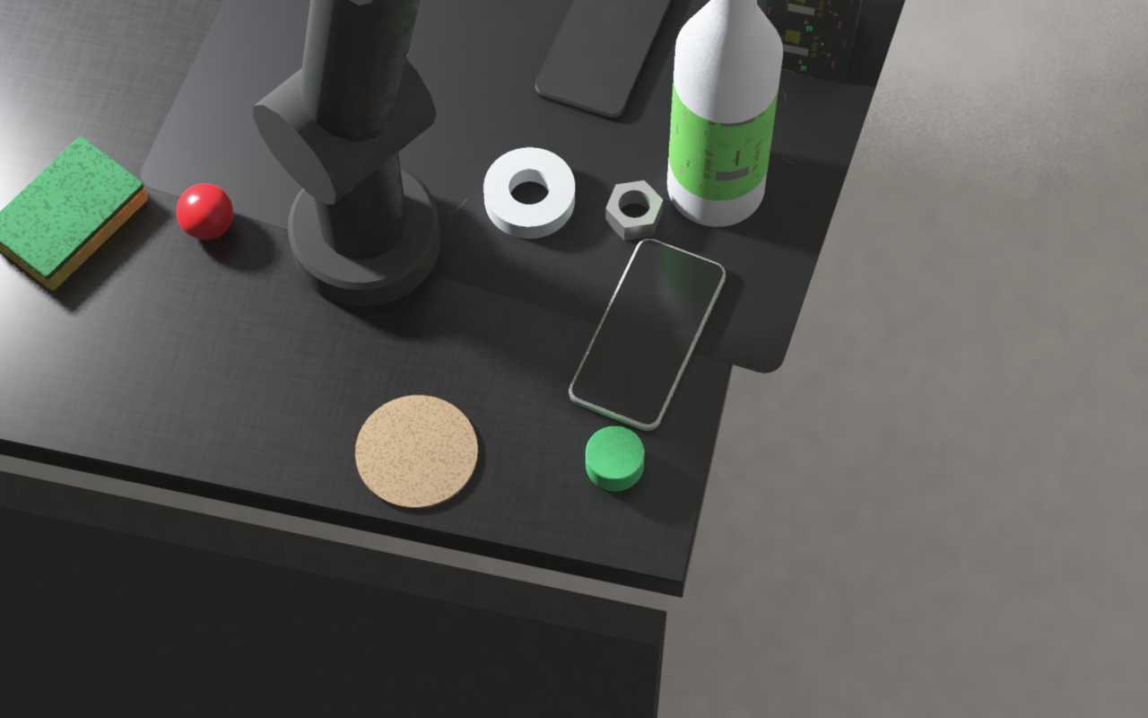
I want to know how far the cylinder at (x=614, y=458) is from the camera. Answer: ~1.71 m
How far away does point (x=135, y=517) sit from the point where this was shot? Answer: ~1.28 m
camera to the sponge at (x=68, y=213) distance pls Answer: ~1.80 m
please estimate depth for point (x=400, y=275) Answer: ~1.77 m
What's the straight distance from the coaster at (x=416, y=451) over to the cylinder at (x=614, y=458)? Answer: ~0.15 m
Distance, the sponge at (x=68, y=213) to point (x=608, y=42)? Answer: ~0.44 m
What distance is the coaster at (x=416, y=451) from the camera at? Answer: ~1.74 m
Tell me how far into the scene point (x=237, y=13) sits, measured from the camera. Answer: ~1.91 m
